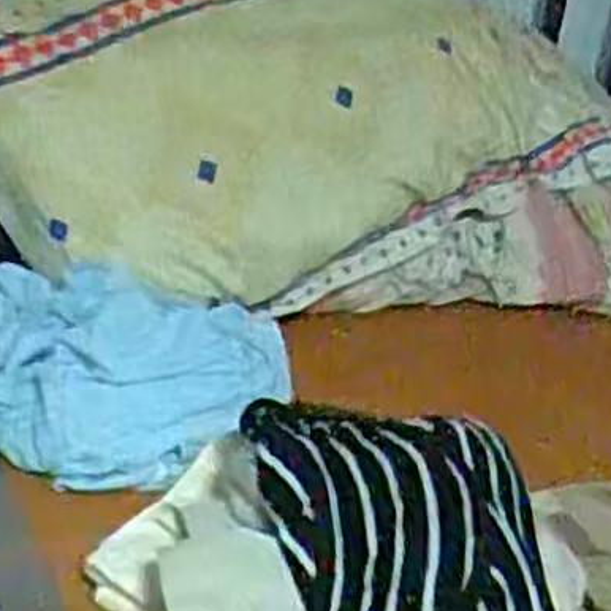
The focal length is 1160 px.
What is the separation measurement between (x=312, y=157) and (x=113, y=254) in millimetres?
201

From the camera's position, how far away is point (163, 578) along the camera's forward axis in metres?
0.666

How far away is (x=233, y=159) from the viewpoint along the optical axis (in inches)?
39.12

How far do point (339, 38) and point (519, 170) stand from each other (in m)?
0.235

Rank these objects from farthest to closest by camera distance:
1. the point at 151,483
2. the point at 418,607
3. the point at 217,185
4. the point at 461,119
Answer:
the point at 461,119 → the point at 217,185 → the point at 151,483 → the point at 418,607

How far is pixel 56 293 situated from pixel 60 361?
0.066 meters

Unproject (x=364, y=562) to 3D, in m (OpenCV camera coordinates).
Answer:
(0.033, 0.145, 0.657)

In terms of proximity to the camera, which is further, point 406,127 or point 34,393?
point 406,127

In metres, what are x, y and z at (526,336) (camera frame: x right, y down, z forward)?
(0.218, 0.030, 1.155)

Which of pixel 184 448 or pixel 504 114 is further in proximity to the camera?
pixel 504 114

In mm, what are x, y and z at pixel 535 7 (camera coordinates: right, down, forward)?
(327, -424, 1649)

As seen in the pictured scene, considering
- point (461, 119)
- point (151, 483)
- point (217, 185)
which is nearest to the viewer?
point (151, 483)

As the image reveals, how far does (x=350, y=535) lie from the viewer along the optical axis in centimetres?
66.6

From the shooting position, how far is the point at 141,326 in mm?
869

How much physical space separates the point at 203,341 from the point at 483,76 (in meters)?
0.425

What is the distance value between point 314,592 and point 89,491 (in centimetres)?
23.1

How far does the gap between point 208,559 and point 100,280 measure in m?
0.287

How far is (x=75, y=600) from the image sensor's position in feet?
2.401

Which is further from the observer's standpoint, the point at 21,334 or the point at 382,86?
the point at 382,86

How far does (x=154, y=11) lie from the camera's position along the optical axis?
0.981 metres

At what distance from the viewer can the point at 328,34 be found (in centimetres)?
103.7

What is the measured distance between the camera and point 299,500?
0.678 meters

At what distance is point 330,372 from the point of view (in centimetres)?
111.1
